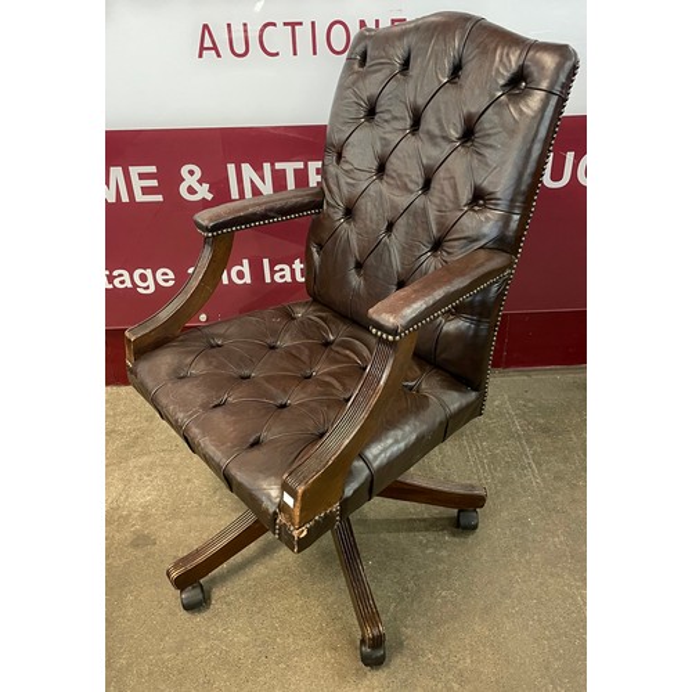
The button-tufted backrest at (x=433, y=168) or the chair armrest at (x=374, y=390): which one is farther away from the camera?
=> button-tufted backrest
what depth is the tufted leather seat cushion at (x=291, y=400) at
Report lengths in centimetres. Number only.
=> 172.3
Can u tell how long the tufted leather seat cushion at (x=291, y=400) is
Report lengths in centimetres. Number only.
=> 62.6
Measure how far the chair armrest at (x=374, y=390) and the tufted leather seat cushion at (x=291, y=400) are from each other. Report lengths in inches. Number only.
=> 9.7
